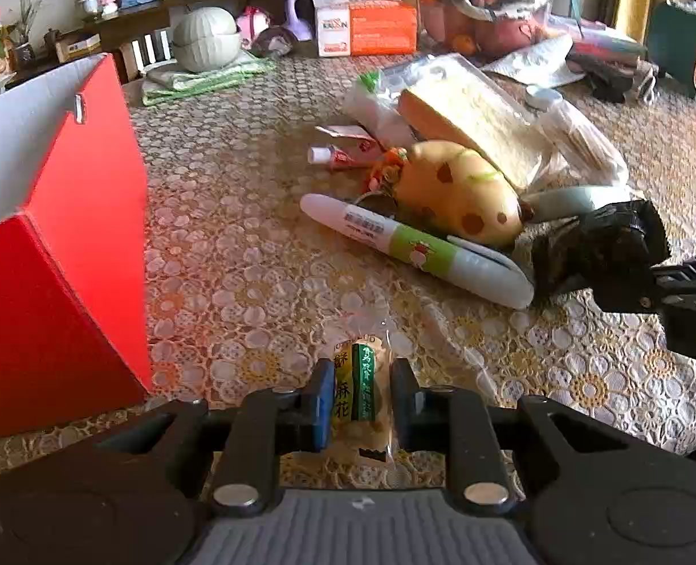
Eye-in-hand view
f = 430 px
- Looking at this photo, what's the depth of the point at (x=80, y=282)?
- ~12.9 centimeters.
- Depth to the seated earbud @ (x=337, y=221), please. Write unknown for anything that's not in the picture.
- unknown
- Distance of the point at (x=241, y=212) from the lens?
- ~27.1 centimeters.
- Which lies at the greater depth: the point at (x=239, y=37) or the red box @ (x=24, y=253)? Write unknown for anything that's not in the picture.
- The point at (x=239, y=37).
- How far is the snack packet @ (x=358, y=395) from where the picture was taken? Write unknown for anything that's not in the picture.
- ~13.2 centimeters.
